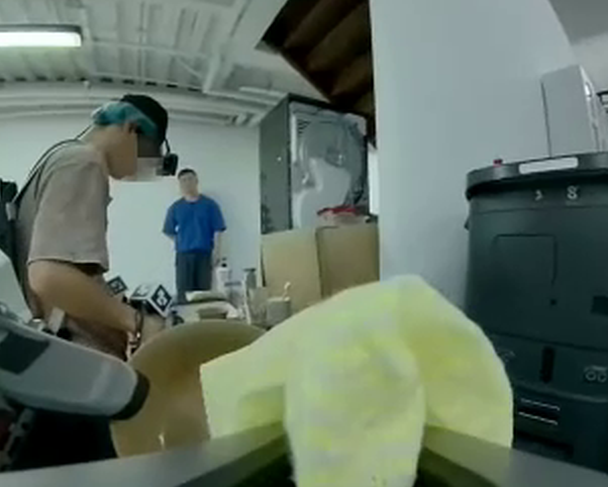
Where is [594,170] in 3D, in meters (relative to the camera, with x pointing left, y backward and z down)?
(-0.594, -0.457, -0.165)

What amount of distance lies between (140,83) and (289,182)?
2563 mm

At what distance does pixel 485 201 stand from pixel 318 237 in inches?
19.35

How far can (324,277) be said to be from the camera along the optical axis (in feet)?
3.02

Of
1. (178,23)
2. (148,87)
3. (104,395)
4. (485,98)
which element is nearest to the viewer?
(104,395)

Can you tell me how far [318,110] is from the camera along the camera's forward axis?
5.913 ft

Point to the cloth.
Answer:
[354,413]

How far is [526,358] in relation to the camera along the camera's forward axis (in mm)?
594

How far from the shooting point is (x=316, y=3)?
178.0 centimetres

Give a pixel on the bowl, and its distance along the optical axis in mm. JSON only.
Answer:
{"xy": [164, 382], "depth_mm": 158}

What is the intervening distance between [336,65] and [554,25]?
6.773 feet

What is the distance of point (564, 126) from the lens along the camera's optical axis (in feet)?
4.65

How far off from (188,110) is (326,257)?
116.70 inches

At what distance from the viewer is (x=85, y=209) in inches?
25.47

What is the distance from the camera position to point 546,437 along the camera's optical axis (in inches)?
20.54

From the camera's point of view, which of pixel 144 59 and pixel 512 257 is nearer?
pixel 512 257

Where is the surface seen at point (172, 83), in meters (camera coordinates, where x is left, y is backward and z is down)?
(1.476, -3.114, -1.762)

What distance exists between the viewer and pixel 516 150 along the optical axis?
1.29 metres

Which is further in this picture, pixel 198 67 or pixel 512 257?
pixel 198 67
